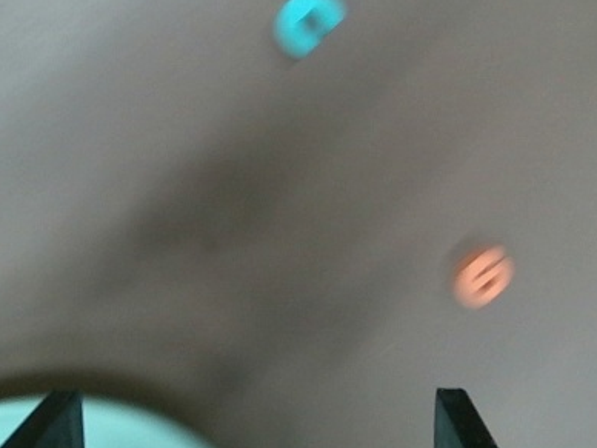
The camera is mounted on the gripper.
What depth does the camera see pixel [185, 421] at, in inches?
11.2 inches
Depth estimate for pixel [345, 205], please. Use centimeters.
27.4 centimeters
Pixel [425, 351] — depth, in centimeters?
30.9 centimeters
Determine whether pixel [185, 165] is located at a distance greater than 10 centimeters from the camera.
Yes
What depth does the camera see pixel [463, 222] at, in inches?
11.5 inches
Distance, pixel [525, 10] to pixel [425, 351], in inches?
6.8 inches
